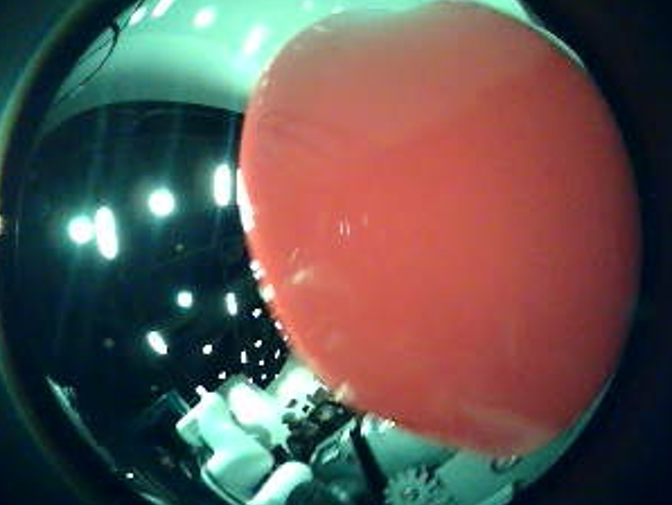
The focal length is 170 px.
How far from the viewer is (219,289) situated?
3.37 metres

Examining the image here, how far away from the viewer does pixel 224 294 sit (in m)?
3.52

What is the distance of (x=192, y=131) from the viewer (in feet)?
5.63

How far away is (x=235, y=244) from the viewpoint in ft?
11.07

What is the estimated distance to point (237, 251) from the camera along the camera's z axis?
137.00 inches
